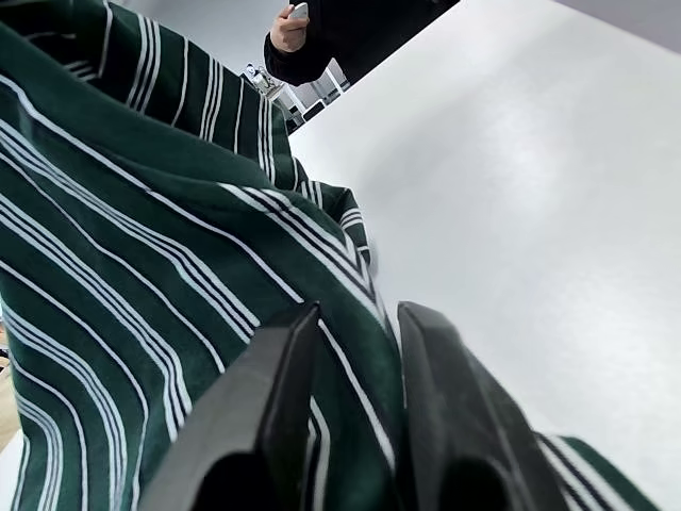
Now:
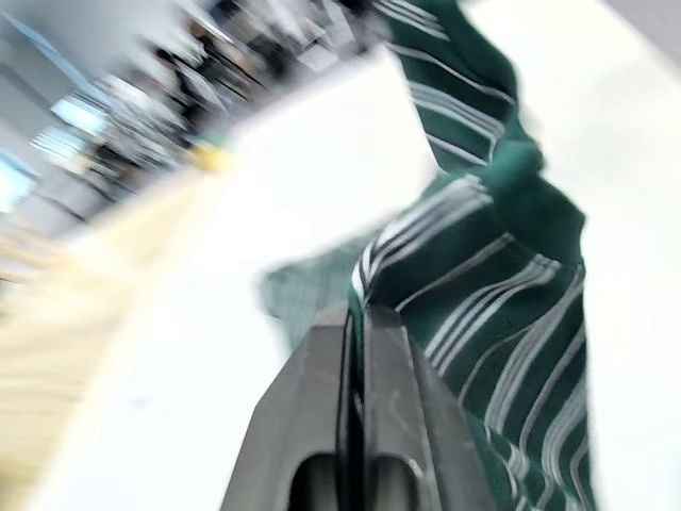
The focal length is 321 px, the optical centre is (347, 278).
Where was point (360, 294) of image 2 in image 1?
moved
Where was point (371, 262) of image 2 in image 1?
moved
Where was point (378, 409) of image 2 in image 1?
on the gripper
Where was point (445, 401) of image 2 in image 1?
on the gripper
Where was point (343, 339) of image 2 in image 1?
on the gripper
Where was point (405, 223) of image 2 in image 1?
moved
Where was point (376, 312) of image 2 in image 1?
on the gripper
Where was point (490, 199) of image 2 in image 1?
moved
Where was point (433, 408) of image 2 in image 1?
on the gripper
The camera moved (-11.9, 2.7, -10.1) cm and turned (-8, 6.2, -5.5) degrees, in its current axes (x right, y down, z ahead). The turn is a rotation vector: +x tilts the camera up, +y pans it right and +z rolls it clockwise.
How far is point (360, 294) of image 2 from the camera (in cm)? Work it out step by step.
In image 1: it moved, so can't triangulate
Estimated depth ≈ 8.6 cm
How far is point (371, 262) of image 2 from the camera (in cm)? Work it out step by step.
In image 1: it moved, so can't triangulate
Estimated depth ≈ 8.7 cm
